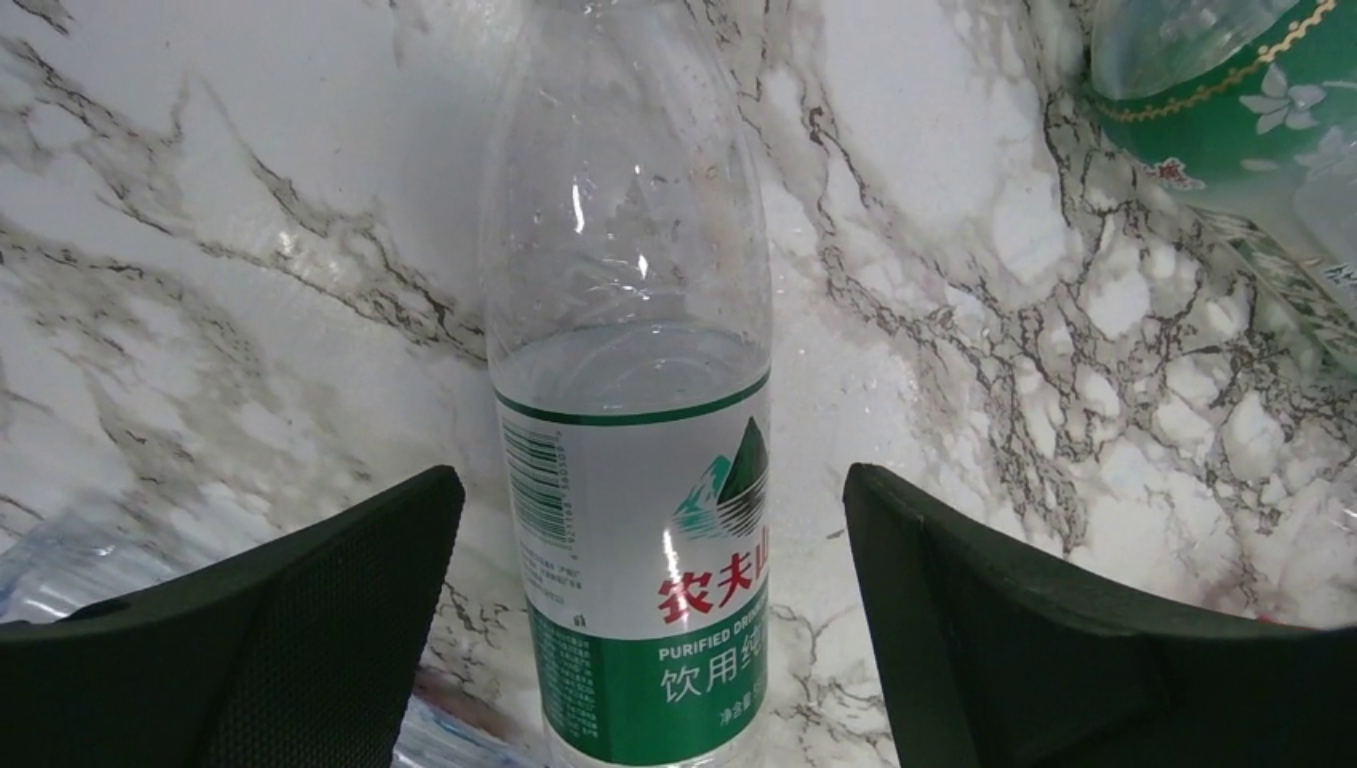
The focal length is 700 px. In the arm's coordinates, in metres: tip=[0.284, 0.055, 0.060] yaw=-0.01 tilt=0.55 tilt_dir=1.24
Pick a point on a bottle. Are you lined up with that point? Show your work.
Bottle: at (624, 247)
Where the gripper would land: (651, 478)
Offset right in the picture ≈ 0.002 m
Offset up in the picture ≈ 0.041 m
Picture right, in the arm's axes = (cos(yaw), sin(yaw)) = (cos(-0.01), sin(-0.01)) = (1.000, -0.010)
Picture up, in the arm's axes = (-sin(yaw), cos(yaw)) = (0.010, 1.000)
Move = offset right × picture right + offset up × picture up = 0.002 × (1.000, -0.010) + 0.041 × (0.010, 1.000) = (0.002, 0.041) m
New position = tip + move = (0.284, 0.055) + (0.002, 0.041) = (0.286, 0.096) m
Length of the move = √(0.002² + 0.041²) = 0.041 m
Lined up (within 0.02 m)? 0.041 ≥ 0.02, so no
